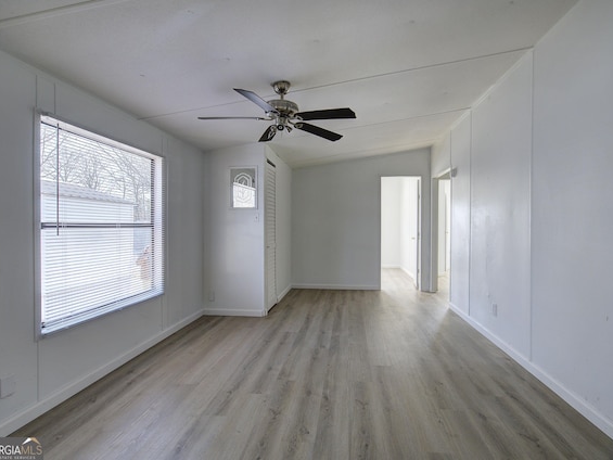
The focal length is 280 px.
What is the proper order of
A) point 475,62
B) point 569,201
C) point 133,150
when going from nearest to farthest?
point 569,201, point 475,62, point 133,150

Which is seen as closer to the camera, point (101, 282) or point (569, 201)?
point (569, 201)

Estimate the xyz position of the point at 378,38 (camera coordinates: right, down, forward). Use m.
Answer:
(0.48, -1.28, 1.83)

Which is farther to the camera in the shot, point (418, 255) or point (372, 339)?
point (418, 255)

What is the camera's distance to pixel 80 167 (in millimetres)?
2255

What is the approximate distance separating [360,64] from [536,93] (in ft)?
4.85

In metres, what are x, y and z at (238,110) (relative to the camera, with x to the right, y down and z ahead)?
(-0.65, -1.15, 2.70)

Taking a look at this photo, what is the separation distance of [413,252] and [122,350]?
557cm

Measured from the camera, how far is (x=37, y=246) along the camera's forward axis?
1912 millimetres

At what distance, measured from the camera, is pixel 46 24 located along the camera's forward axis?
155 cm

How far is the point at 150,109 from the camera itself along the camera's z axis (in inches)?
102

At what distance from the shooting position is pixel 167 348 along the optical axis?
9.62 feet

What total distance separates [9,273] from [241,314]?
2502mm

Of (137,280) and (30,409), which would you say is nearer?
(30,409)

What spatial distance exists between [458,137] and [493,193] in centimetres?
130

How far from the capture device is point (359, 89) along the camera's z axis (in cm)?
254

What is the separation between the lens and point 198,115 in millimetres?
2787

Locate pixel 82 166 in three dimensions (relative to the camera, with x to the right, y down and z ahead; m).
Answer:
(-1.74, -0.50, 2.28)

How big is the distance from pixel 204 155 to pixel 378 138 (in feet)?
8.33

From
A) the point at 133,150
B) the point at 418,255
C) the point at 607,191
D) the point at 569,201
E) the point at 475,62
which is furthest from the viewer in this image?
the point at 418,255

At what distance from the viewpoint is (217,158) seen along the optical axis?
3.94 m

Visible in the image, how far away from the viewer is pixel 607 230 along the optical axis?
1.56 meters

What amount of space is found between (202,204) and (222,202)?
0.29 meters
